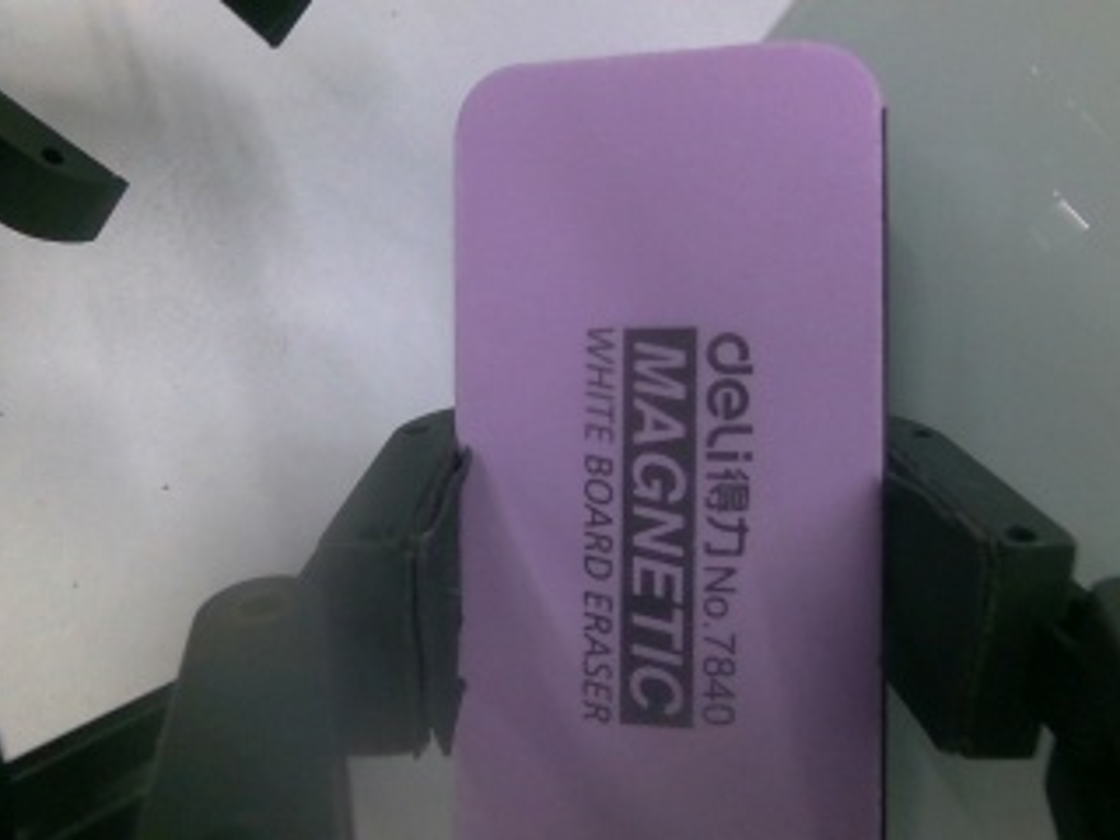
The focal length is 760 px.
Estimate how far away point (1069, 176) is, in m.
0.116
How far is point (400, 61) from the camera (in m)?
0.283
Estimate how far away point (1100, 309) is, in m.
0.112
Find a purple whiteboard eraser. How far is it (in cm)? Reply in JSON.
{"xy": [670, 218], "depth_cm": 7.6}
